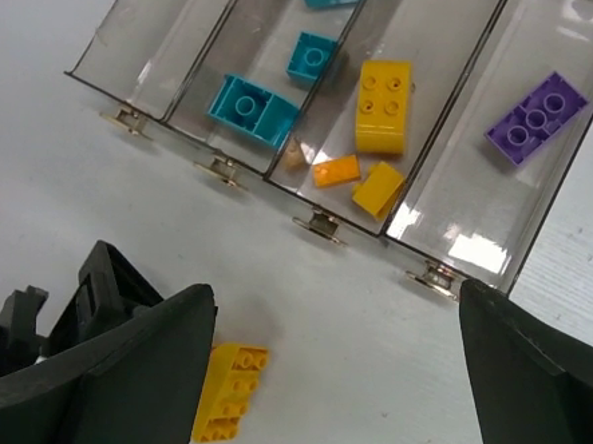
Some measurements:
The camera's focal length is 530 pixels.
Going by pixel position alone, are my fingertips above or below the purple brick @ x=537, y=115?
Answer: Below.
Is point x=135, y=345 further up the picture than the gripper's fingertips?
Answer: No.
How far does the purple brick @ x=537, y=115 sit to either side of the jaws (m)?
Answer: 0.125 m right.
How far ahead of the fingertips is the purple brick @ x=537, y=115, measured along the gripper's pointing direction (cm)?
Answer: 19.3 cm.
